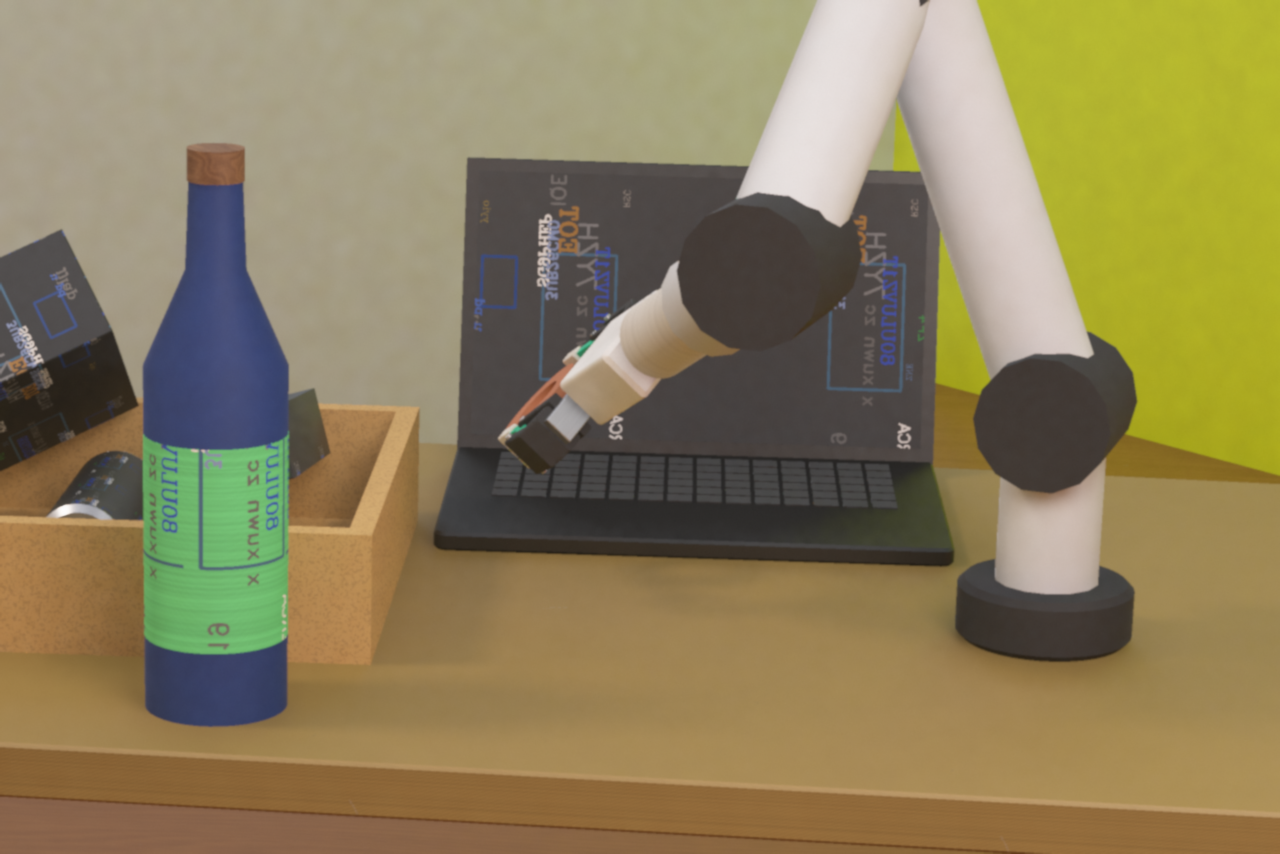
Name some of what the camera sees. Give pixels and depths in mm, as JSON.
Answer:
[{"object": "laptop", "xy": [713, 429], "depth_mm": 2312}]

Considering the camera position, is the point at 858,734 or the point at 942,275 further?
the point at 942,275

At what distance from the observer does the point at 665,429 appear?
2313 mm

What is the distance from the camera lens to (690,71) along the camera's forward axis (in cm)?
551.7

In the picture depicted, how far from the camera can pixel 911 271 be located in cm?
231.4

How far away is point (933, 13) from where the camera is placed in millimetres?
1882

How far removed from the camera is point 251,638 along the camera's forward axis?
1.772 m

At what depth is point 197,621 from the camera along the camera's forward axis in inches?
69.39

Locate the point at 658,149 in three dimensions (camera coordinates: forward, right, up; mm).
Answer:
(5506, 30, 452)

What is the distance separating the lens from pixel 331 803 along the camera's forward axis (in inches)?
68.32

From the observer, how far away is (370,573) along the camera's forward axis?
1872 millimetres

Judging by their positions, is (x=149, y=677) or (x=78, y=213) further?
(x=78, y=213)

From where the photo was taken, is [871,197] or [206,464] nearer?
[206,464]

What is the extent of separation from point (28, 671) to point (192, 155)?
319 millimetres

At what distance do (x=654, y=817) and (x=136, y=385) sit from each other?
10.841 ft

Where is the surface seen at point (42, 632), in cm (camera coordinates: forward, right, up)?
(188.5, -33.3, -11.4)

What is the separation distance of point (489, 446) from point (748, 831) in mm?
644

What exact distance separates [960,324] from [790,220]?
4076mm
